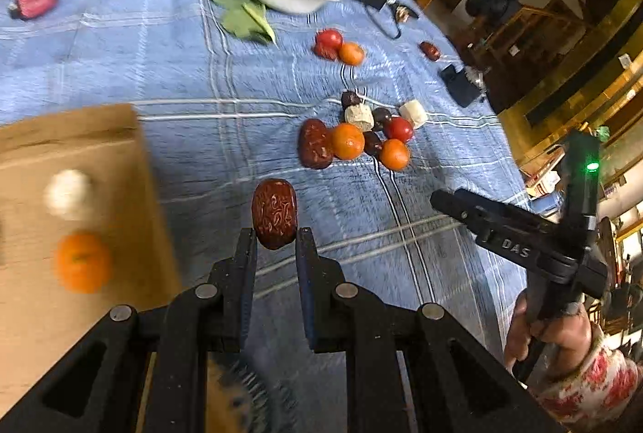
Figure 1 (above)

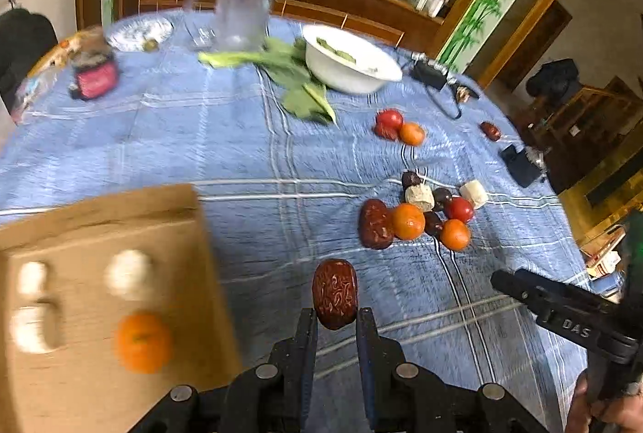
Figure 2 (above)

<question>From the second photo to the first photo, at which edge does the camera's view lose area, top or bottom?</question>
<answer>top</answer>
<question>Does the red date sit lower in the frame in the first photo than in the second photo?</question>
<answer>no</answer>
